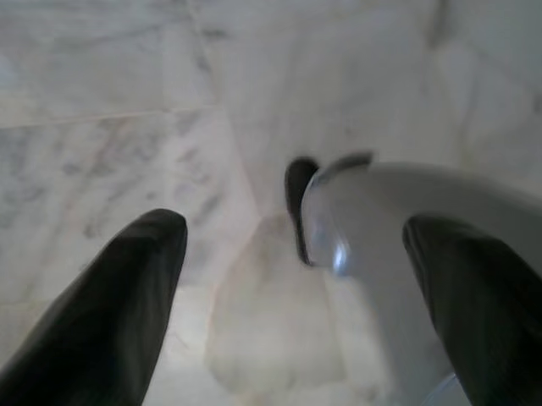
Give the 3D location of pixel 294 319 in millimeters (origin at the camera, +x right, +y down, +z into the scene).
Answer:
(38, 214, 637)

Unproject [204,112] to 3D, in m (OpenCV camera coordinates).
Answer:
(-0.120, -0.157, 0.600)

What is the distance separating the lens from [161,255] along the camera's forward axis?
0.249 ft

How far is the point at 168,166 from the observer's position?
0.609 metres

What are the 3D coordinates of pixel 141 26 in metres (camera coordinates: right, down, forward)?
(-0.224, -0.301, 0.584)

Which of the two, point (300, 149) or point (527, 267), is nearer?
point (527, 267)

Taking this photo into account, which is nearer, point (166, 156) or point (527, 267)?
point (527, 267)

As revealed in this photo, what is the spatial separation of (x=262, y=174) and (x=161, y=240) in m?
0.538

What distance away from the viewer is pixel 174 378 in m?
0.638

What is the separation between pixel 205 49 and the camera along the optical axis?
0.589 meters

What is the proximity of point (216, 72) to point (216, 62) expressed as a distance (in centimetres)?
1.7

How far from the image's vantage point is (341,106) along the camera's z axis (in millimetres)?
600

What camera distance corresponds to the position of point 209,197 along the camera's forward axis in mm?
615

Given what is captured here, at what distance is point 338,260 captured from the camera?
0.634 feet

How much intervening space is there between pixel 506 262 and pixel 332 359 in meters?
0.640

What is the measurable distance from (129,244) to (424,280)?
73 mm

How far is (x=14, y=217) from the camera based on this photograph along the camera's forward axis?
1.998 feet

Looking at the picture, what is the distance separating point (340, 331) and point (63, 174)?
22.54 inches

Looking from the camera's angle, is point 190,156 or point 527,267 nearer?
point 527,267

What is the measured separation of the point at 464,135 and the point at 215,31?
0.476 metres

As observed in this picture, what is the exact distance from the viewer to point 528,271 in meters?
0.067
